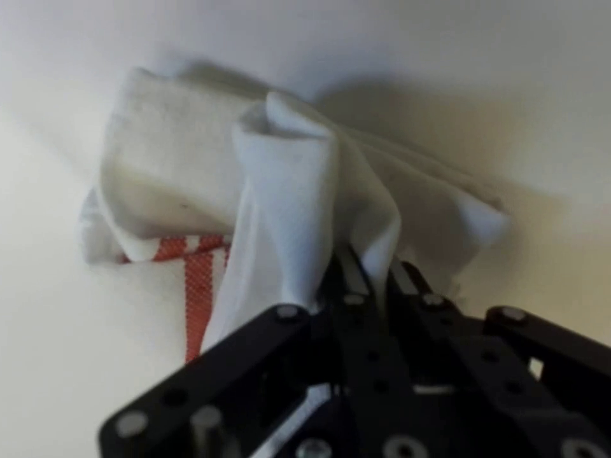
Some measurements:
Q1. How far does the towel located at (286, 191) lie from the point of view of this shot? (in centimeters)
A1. 14.1 centimeters

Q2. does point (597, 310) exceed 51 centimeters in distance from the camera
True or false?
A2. false

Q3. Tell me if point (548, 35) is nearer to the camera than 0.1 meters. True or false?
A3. false

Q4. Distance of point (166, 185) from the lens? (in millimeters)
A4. 161 millimeters

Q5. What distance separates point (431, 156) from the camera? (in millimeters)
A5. 178 millimeters

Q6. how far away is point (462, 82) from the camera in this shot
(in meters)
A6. 0.168 meters

